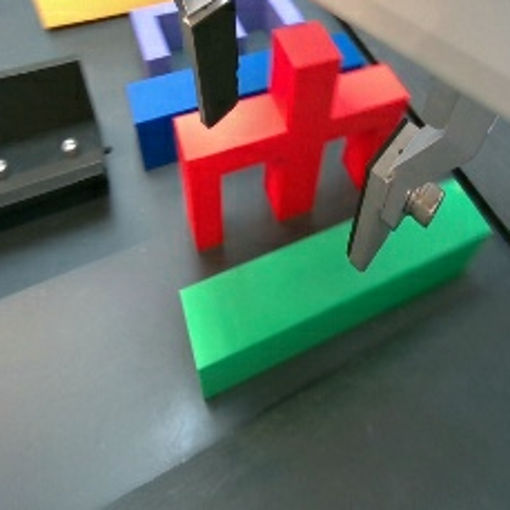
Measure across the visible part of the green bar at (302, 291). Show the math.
Actual size: about 19.7 cm
Edge pixels: (192, 345), (475, 207)
Apparent size = sqrt((475 - 192)^2 + (345 - 207)^2) = 315 px
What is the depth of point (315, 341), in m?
0.219
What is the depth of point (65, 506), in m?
0.177
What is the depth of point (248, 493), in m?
0.152
